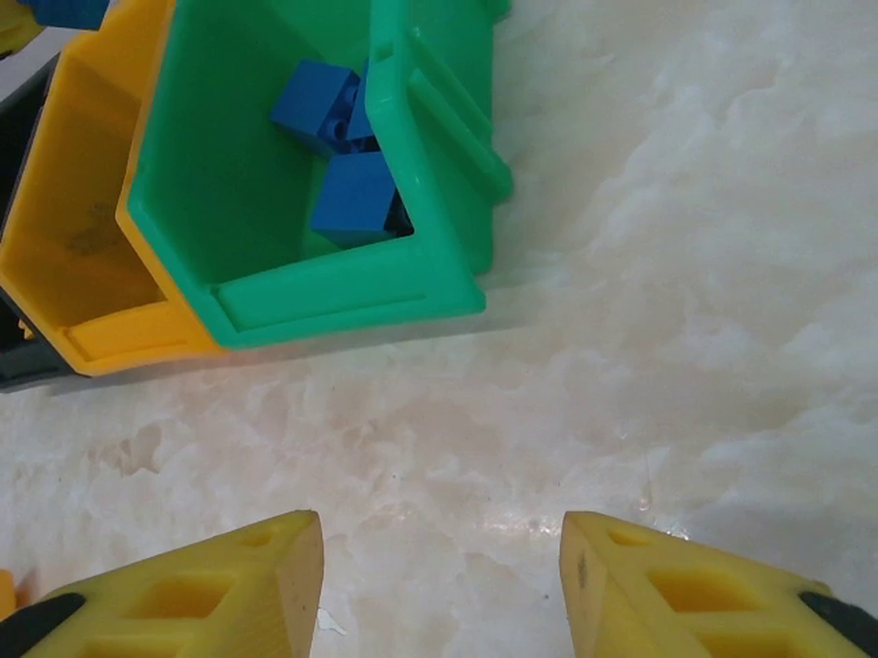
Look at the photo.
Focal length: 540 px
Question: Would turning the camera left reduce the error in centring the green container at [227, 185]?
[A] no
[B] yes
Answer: B

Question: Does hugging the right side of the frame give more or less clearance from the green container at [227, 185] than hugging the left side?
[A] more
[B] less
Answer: A

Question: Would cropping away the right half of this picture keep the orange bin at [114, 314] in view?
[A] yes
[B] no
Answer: A

